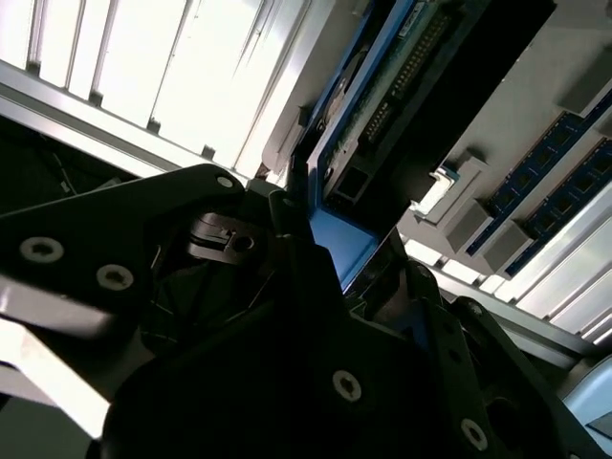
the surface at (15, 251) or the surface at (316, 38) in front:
the surface at (15, 251)
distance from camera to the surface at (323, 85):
23.6 centimeters
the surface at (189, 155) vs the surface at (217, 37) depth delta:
3.7 centimeters
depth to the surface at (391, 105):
10.0 centimeters
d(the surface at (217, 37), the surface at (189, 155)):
7.9 centimeters
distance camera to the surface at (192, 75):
23.8 centimeters
